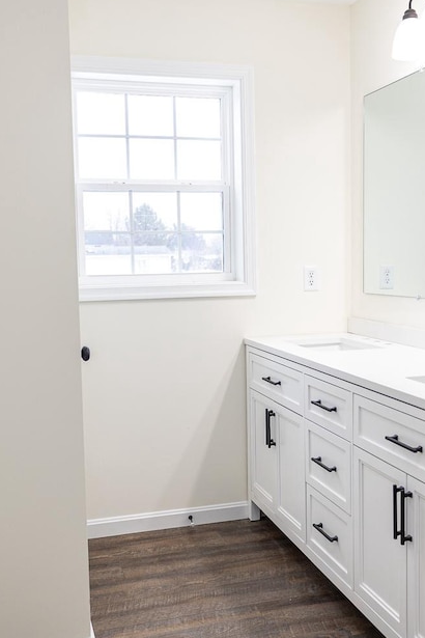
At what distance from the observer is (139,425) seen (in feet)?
11.1

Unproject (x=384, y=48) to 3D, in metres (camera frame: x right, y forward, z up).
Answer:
(0.75, 3.30, 1.18)

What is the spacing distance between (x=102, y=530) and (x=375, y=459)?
1.61 metres

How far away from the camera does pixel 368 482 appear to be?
228 centimetres

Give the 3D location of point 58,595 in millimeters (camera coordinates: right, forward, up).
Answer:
(-481, 2255, -864)

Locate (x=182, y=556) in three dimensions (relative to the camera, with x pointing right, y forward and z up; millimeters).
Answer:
(-127, 3098, -1017)

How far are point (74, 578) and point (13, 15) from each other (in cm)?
167

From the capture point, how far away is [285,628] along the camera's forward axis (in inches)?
96.0

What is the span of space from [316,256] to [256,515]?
4.24ft

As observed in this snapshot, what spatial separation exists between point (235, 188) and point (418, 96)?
0.93m

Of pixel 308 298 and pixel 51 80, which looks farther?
pixel 308 298

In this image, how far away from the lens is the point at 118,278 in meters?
3.41

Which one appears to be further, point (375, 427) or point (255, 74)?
point (255, 74)

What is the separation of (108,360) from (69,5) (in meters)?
1.53

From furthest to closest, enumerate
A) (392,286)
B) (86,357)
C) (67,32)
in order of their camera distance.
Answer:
(392,286) → (86,357) → (67,32)

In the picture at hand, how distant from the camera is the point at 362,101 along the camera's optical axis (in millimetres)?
3513

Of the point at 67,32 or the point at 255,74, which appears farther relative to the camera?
the point at 255,74

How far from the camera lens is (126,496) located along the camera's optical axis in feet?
11.1

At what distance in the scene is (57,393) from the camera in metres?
2.23

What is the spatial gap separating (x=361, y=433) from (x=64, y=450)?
0.93 metres

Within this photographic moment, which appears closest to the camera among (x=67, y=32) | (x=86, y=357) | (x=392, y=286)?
(x=67, y=32)

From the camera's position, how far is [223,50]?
3433 mm

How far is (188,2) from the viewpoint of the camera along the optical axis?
3.38m
